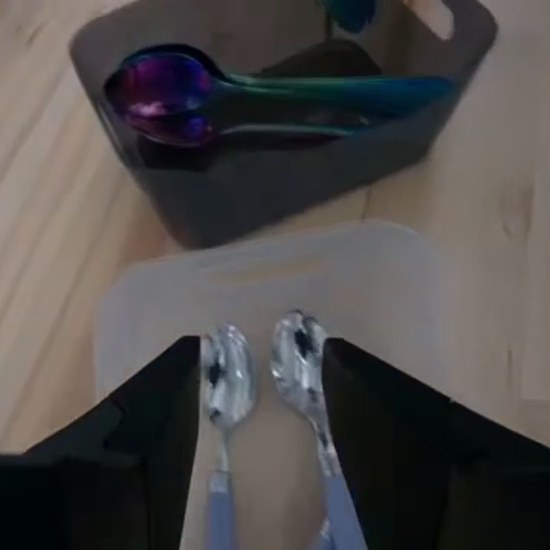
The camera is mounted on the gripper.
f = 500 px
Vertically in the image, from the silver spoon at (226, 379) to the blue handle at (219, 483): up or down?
Down
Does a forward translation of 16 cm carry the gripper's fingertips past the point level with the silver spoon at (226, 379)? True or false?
True
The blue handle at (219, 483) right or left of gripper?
Left
